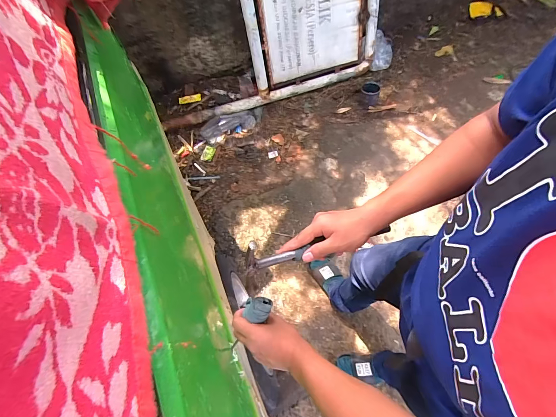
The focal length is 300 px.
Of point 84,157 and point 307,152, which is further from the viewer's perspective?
point 307,152

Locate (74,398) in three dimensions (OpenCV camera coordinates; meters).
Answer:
(-0.153, 0.143, 0.226)

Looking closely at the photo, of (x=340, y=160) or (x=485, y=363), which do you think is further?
(x=340, y=160)

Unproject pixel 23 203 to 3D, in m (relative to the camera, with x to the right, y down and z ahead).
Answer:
(-0.217, -0.004, 0.256)

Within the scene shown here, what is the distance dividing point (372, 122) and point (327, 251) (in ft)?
4.289

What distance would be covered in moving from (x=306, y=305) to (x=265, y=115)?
3.244ft

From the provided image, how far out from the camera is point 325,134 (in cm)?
154.6

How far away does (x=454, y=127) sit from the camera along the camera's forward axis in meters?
1.548

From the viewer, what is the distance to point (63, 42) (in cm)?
48.5

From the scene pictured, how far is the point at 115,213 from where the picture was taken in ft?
1.284

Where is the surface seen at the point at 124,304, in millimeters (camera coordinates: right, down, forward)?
(-167, 105, 327)

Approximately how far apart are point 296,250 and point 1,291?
33.8cm

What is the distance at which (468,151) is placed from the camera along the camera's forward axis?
40.1 centimetres

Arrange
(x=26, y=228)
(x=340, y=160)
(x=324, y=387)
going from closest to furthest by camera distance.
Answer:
(x=26, y=228), (x=324, y=387), (x=340, y=160)

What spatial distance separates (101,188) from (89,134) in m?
0.099

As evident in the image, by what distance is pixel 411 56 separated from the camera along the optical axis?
67.48 inches

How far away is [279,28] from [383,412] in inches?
59.35

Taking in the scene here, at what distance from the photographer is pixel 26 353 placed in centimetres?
20.0

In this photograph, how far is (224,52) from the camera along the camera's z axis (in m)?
1.581

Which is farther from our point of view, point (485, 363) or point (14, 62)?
point (14, 62)

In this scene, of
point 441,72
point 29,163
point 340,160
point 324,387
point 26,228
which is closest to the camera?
point 26,228

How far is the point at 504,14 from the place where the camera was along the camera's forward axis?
177.2 cm

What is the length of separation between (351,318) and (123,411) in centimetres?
107.7
